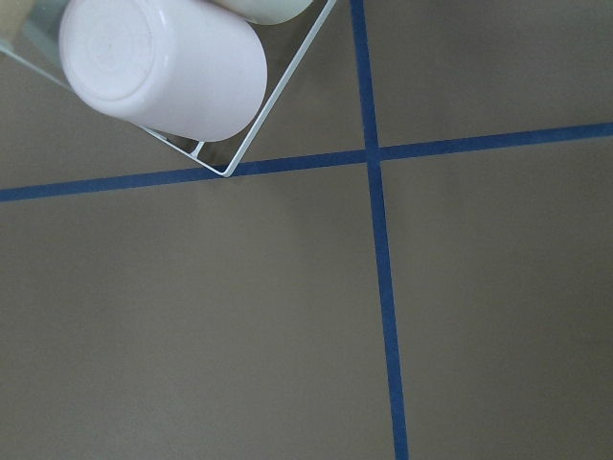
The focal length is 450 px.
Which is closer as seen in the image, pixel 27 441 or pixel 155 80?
pixel 155 80

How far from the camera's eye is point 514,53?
12.81 inches

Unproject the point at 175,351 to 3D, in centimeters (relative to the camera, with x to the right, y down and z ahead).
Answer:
(-10.2, 9.3, 34.8)

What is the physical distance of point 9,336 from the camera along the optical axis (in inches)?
14.11

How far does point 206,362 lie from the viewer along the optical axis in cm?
34.6

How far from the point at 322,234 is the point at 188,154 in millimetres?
118

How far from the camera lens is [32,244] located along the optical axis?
0.35 meters

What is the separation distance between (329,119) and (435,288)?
0.491 feet

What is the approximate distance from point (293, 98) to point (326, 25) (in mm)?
59

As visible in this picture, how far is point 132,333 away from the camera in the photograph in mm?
350

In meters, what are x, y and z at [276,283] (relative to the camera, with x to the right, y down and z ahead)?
(-0.023, 0.039, 0.341)

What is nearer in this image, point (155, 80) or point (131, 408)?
point (155, 80)

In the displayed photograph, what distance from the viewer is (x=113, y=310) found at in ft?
1.15

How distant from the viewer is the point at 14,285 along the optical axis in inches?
14.06

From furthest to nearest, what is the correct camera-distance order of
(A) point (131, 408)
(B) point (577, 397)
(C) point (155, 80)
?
(A) point (131, 408), (B) point (577, 397), (C) point (155, 80)

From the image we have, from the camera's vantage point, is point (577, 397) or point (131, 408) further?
point (131, 408)

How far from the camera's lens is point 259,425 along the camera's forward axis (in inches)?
13.52

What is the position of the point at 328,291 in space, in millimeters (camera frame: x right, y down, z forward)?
(16, 45, 338)

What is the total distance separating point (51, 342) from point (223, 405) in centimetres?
14.8

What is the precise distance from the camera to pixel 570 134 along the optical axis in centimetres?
32.3

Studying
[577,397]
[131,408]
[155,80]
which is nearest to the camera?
[155,80]

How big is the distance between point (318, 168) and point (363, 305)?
10.9 cm

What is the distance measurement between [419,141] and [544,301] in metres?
0.15
